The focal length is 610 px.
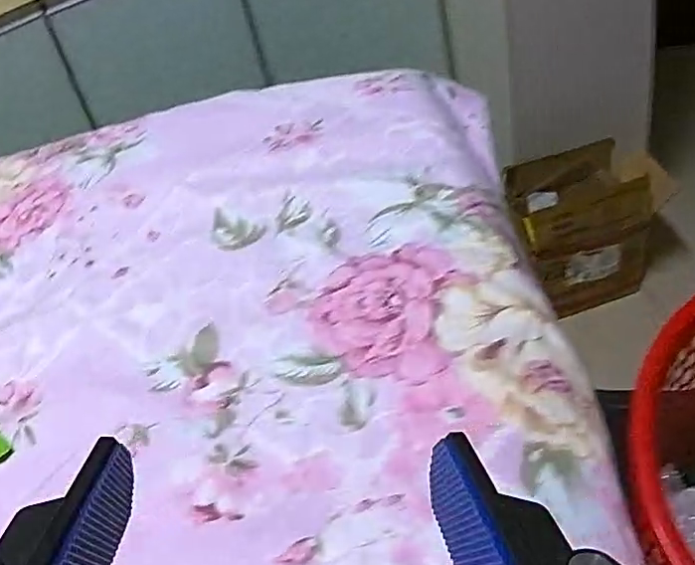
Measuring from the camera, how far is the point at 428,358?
252 mm

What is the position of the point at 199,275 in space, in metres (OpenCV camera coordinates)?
(-0.080, -0.004, 0.325)

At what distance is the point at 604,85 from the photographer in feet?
3.33

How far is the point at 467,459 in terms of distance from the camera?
111 millimetres

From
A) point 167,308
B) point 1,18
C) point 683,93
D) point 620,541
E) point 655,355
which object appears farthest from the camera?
point 683,93

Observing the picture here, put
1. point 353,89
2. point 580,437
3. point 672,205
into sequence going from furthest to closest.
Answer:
point 672,205 > point 353,89 > point 580,437

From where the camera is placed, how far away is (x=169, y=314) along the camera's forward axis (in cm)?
30.7

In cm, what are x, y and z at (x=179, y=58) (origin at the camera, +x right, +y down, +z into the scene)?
(-31.1, -43.0, 108.0)

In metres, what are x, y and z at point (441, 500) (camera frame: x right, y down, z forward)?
(0.019, 0.043, 0.116)

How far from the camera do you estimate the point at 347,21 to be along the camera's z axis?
1.11 m

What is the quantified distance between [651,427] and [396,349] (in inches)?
4.53

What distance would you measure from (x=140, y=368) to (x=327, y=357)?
3.67 inches

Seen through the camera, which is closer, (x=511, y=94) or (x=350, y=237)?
(x=350, y=237)

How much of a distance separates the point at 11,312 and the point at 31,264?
0.05 meters

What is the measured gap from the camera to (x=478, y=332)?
259 mm

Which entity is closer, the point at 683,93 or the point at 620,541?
the point at 620,541

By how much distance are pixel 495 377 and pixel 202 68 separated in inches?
40.63

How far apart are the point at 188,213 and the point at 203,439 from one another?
0.553 ft

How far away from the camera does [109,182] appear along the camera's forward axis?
0.42m

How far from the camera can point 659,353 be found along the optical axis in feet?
0.82

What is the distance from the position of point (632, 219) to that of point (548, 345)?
0.89 m

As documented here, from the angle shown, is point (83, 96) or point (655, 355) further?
point (83, 96)

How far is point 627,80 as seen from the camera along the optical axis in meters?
1.01
